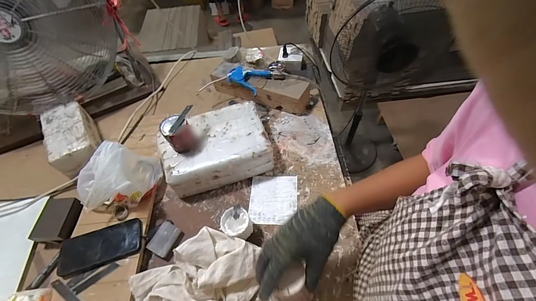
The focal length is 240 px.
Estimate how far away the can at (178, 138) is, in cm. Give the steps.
Edges: (166, 117), (193, 150)
Real size ~ 10.4 cm
Size in the image = sqrt((193 - 166)**2 + (150 - 117)**2) = 43 px
Depth = focal length * real size / size in the image = 240 * 10.4 / 43 = 58.0 cm
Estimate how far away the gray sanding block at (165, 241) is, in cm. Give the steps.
Edges: (173, 222), (153, 253)
Real size ~ 8.4 cm
Size in the image = sqrt((173 - 153)**2 + (253 - 222)**2) = 37 px
Depth = focal length * real size / size in the image = 240 * 8.4 / 37 = 54.5 cm
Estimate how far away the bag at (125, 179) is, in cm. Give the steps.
Edges: (78, 175), (162, 175)
Real size ~ 20.7 cm
Size in the image = 162 - 78 = 84 px
Depth = focal length * real size / size in the image = 240 * 20.7 / 84 = 59.1 cm
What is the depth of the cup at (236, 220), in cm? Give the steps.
Edges: (237, 204), (237, 237)
Real size ~ 7.4 cm
Size in the image = 237 - 204 = 33 px
Depth = focal length * real size / size in the image = 240 * 7.4 / 33 = 53.8 cm
